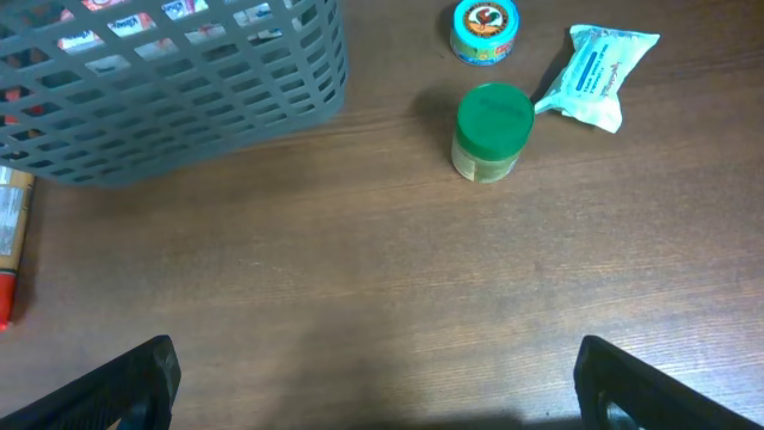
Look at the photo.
What's the green-lidded jar's width? -> Probably around 61 millimeters.
The small round tin is how far from the camera? -> It's about 428 millimeters away.
How long is the green-lidded jar, measured along its longest visible side? -> Approximately 95 millimeters.
